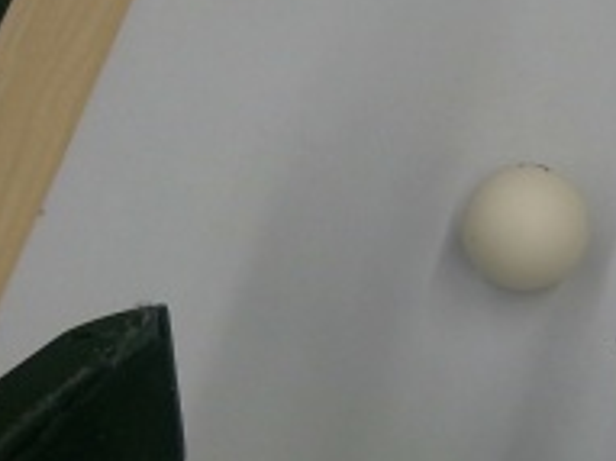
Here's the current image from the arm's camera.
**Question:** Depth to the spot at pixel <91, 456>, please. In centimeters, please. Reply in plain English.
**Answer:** Looking through the camera, the spot at pixel <91, 456> is about 7.6cm away.

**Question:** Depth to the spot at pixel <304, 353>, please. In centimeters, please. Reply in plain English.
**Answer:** Looking through the camera, the spot at pixel <304, 353> is about 26.0cm away.

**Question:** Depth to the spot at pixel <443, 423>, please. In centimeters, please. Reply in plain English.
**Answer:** Looking through the camera, the spot at pixel <443, 423> is about 23.0cm away.

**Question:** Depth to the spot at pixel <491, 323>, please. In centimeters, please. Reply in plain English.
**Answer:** Looking through the camera, the spot at pixel <491, 323> is about 23.4cm away.

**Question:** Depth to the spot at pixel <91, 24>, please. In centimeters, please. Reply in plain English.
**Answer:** Looking through the camera, the spot at pixel <91, 24> is about 38.7cm away.

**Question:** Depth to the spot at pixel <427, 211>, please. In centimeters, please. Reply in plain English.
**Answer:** Looking through the camera, the spot at pixel <427, 211> is about 25.8cm away.

